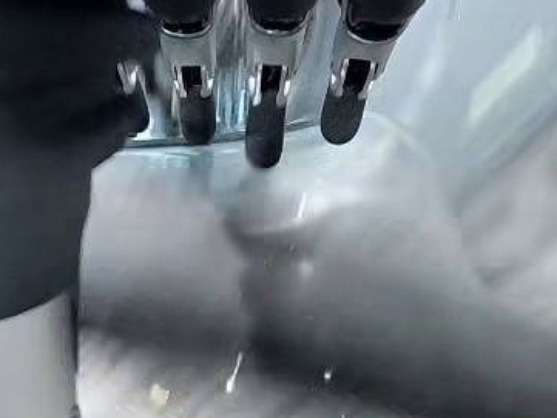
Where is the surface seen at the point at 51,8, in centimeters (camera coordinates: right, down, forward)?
(-2.4, -2.1, 5.1)

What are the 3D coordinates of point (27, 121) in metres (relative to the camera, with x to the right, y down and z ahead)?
(-0.027, -0.010, 0.052)

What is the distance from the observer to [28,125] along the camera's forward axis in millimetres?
53

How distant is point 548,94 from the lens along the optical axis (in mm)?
616

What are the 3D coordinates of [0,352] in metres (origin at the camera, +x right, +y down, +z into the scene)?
(-0.040, 0.020, 0.064)

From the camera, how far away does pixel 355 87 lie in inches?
6.68

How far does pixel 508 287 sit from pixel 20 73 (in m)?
0.624

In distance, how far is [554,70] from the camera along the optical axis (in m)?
0.608

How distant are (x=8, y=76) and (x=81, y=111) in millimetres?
10

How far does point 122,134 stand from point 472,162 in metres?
0.618

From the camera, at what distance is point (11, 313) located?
0.063 meters

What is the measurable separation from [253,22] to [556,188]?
1.830ft

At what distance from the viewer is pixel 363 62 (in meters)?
0.153

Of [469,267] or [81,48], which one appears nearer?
[81,48]

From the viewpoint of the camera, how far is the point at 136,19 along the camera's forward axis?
0.212 feet

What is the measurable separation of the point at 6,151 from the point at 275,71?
12.4 cm

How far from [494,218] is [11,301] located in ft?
2.087

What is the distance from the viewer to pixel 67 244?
0.067 meters

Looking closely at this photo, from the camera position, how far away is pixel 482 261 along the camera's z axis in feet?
2.018
